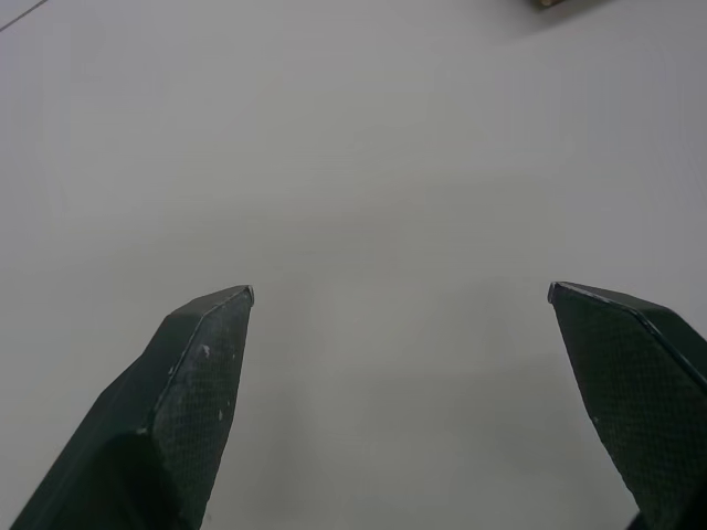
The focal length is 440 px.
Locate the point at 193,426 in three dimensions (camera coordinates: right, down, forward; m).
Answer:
(-0.024, 0.024, 0.065)

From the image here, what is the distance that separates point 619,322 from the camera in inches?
2.96

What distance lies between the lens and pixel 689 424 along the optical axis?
60mm

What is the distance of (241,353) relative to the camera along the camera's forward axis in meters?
0.094

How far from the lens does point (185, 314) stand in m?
0.073

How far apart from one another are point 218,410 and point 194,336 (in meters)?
0.016

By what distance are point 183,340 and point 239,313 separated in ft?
0.081

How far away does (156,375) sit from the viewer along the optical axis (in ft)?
0.200

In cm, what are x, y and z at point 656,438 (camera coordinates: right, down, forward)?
(4.7, 2.7, 6.7)

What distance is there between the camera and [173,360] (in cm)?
6.3

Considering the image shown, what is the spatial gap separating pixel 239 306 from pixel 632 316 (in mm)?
73

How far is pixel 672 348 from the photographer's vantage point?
2.53 inches

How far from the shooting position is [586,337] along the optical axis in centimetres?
8.6

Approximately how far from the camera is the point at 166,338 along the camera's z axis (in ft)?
0.221

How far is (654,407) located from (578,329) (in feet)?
0.077

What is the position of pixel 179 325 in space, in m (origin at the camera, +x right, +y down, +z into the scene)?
(-0.028, 0.009, 0.070)

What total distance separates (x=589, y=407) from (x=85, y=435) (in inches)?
3.49

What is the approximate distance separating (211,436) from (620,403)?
0.071 meters
